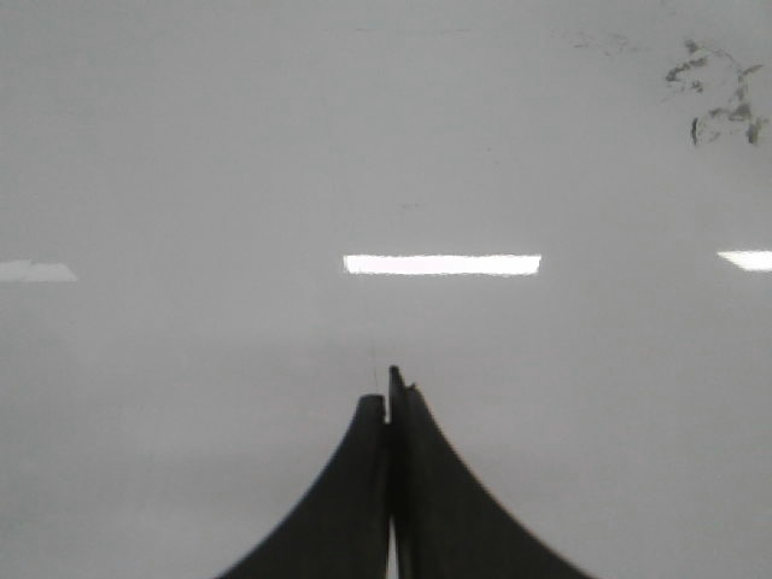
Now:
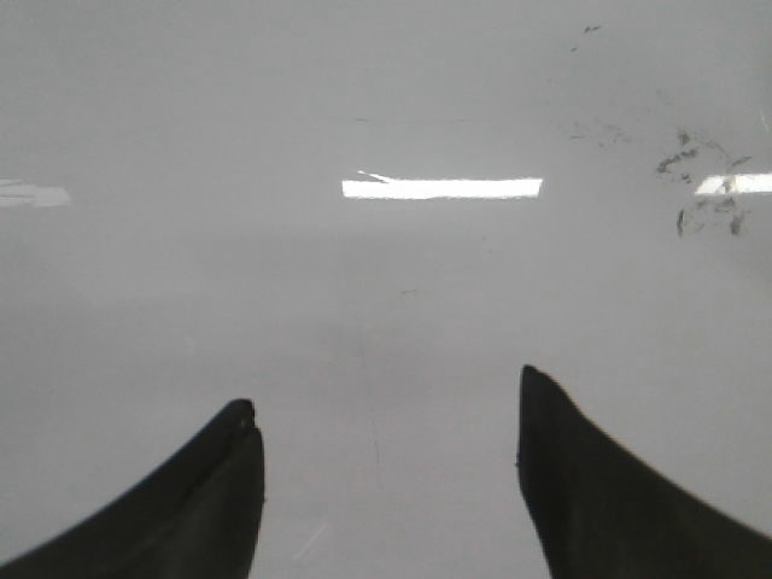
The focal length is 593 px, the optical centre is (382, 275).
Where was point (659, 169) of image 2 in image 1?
[668, 78]
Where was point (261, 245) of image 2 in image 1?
[252, 157]
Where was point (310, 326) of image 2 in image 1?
[302, 242]
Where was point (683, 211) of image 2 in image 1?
[696, 120]
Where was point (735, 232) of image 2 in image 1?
[751, 140]
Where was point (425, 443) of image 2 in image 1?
[426, 372]
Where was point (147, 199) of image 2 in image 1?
[136, 110]
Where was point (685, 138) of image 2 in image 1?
[693, 46]
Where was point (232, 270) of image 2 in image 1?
[220, 184]
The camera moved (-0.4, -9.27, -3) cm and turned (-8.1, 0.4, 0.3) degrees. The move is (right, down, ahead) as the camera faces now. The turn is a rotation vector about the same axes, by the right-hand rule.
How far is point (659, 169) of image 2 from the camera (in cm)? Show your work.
In image 1: (668, 78)
Lens distortion: small
With the camera's turn undone = (668, 78) rotated by (8.1, -0.4, -0.3) degrees = (679, -21)
Shift in y = -21 - 169 = -190 px
Pixels from centre = -21 - 275 = -296 px
Depth = (focal length * move down - pixels from centre * move ahead) / shift = (593 * (-9.27) - (-296) * (-3)) / (-190) = (-5497.11 - 888) / (-190) = -6385.11 / (-190) = 33.6 cm
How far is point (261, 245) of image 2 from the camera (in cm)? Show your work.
In image 1: (252, 157)
Lens distortion: small
With the camera's turn undone = (252, 157) rotated by (8.1, -0.4, -0.3) degrees = (242, 67)
Shift in y = 67 - 245 = -178 px
Pixels from centre = 67 - 275 = -208 px
Depth = (focal length * move down - pixels from centre * move ahead) / shift = (593 * (-9.27) - (-208) * (-3)) / (-178) = (-5497.11 - 624) / (-178) = -6121.11 / (-178) = 34.4 cm
